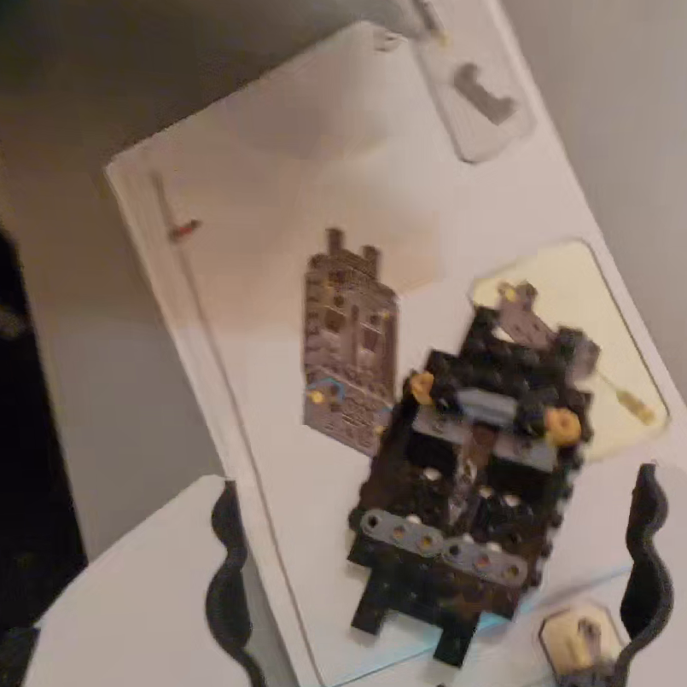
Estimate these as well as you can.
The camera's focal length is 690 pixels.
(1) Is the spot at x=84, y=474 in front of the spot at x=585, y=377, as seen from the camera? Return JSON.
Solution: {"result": false}
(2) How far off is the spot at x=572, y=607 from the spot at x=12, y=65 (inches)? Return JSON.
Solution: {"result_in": 10.3}
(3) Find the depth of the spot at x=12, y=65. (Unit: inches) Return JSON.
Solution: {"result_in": 11.4}
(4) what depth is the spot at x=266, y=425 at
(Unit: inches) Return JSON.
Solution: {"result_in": 8.4}
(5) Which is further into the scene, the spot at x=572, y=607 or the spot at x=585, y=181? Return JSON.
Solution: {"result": "spot at x=585, y=181"}
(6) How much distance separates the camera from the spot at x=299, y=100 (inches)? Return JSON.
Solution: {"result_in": 9.7}
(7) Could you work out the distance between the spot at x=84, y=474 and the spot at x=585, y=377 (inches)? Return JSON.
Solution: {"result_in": 6.2}
